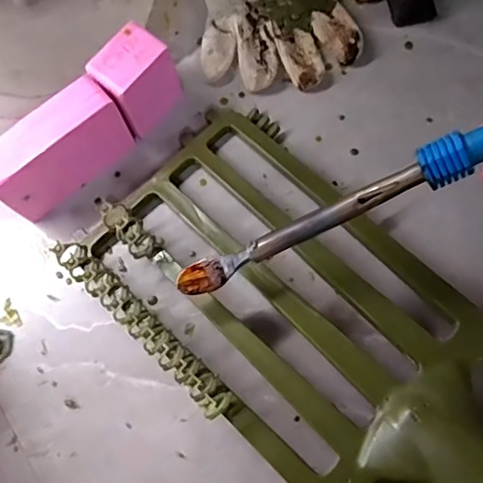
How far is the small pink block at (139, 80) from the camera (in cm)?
41.8
